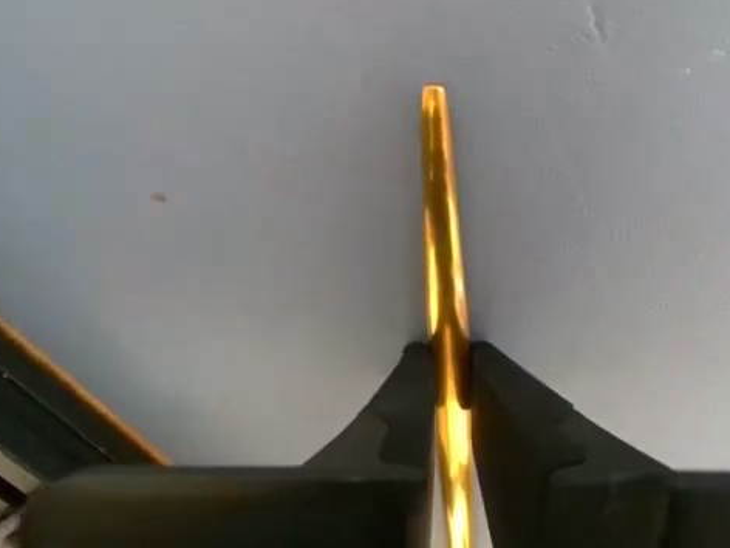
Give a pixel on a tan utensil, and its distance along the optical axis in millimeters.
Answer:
(438, 226), 88 millimeters

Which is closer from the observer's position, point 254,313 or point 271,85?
point 271,85

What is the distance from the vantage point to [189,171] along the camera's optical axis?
9.2cm

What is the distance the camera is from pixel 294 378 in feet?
0.37

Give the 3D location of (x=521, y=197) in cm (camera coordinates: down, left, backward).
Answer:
(-1.4, -2.8, -8.7)

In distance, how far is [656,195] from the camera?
85 mm

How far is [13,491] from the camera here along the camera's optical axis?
114 mm

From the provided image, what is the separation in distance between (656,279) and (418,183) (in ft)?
0.16

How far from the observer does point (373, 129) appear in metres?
0.09

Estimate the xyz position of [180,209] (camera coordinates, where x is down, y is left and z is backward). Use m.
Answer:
(-0.012, 0.034, -0.096)

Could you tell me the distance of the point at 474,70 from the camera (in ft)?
0.26

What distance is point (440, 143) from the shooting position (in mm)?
83

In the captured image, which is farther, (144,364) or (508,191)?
(144,364)

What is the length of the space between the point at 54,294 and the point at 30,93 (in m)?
0.04

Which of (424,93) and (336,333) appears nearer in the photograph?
(424,93)

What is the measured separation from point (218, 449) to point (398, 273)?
0.221 ft

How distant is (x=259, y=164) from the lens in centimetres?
9.0
